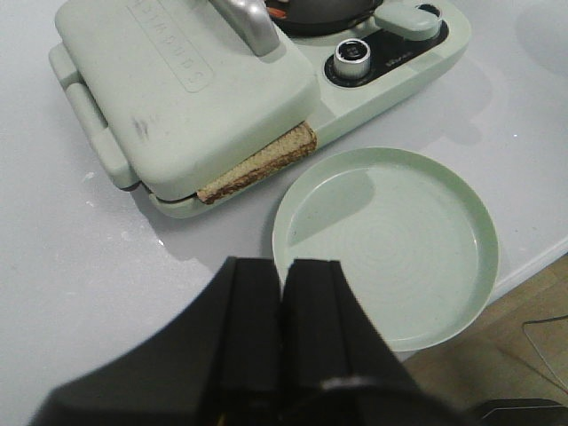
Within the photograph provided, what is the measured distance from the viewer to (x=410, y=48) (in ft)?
1.353

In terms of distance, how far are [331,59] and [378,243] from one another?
177 mm

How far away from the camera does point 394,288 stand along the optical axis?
35.7 cm

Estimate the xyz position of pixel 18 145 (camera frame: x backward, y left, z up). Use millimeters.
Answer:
(-480, 291, 52)

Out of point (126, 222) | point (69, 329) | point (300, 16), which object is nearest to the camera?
point (69, 329)

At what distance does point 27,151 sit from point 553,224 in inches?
20.62

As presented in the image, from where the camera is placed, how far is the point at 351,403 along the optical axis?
0.207 feet

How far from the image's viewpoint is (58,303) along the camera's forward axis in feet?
1.258

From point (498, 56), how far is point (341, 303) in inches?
18.94

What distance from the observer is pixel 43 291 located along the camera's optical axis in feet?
1.281

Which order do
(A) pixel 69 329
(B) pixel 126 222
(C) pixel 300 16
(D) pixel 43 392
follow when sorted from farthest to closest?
1. (C) pixel 300 16
2. (B) pixel 126 222
3. (A) pixel 69 329
4. (D) pixel 43 392

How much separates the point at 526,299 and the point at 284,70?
1059mm

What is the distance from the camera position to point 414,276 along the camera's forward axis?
0.361 metres

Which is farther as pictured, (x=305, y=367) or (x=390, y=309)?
(x=390, y=309)

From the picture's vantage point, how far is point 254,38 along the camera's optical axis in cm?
33.9

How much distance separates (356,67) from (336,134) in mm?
62

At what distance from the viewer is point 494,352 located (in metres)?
1.055

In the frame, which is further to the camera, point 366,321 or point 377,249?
point 377,249

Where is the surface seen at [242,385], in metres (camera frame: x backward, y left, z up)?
(-0.068, 0.007, -0.030)

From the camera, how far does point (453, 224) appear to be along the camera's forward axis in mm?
380

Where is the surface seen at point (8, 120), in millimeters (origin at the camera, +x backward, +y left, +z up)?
(-501, 315, 83)

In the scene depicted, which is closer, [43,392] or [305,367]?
[305,367]

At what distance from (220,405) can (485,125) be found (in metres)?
0.437
